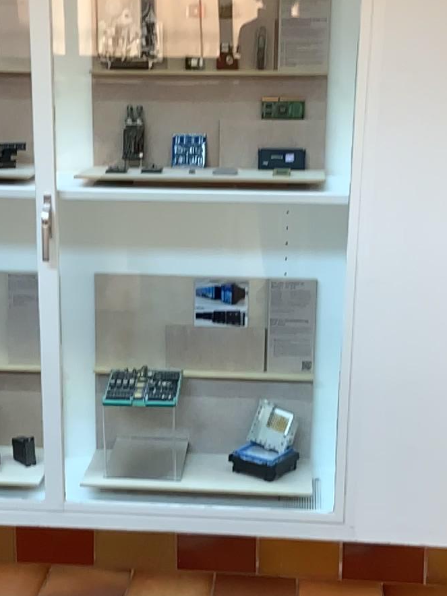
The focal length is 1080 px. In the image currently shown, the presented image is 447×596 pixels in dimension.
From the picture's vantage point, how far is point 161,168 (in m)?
3.17

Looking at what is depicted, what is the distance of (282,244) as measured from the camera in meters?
3.38

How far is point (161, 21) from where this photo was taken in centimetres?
320

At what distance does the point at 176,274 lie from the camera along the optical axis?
340 cm

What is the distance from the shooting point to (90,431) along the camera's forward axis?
3.46m

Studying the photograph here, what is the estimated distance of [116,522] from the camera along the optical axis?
321 cm

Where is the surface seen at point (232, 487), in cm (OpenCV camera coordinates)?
(3, 59, 335)

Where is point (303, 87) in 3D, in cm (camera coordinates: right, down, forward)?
(23, -62, 319)

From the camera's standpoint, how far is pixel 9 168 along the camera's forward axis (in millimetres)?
3179

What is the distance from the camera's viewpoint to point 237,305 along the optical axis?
11.2ft

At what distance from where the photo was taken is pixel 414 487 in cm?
314
